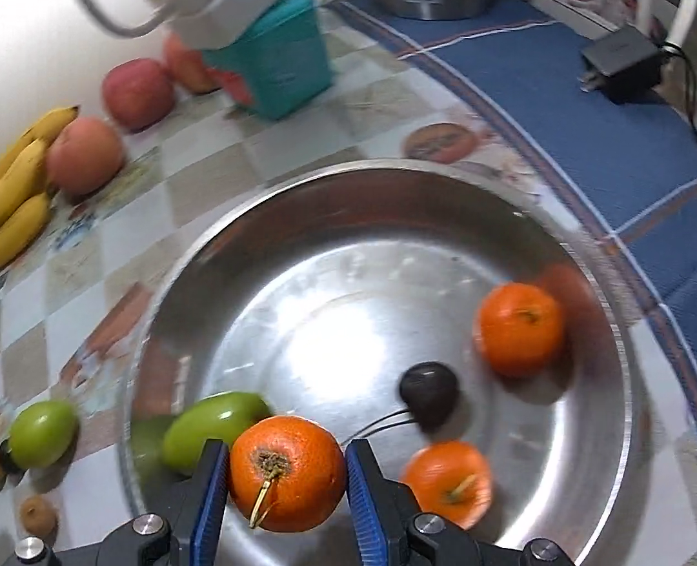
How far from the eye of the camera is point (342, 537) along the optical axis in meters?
0.148

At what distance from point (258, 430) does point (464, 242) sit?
0.142 m

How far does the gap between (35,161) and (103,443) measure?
276 millimetres

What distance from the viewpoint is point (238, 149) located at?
28.0 centimetres

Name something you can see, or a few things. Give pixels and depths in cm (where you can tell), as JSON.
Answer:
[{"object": "plum", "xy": [428, 393], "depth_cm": 15.4}, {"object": "mango", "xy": [214, 432]}, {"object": "steel bowl", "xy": [614, 461], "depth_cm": 11.9}, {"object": "stemmed orange tangerine", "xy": [286, 474], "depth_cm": 9.7}]

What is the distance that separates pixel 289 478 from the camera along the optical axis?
96 millimetres

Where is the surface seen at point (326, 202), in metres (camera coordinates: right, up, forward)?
(-0.011, 0.043, 0.209)

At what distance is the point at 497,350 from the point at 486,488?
0.055 m

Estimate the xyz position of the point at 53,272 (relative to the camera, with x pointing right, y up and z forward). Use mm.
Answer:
(-244, 19, 266)

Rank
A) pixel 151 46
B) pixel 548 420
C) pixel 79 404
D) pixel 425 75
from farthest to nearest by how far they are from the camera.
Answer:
pixel 151 46 > pixel 425 75 > pixel 79 404 > pixel 548 420

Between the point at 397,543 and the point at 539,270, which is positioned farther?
the point at 539,270

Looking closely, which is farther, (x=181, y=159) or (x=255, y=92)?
(x=181, y=159)

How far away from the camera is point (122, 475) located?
14.4cm

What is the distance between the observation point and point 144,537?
0.192 ft

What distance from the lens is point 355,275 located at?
20.8cm

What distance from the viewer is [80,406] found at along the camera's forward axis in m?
0.202

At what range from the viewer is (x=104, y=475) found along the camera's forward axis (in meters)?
0.177

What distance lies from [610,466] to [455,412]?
0.248ft
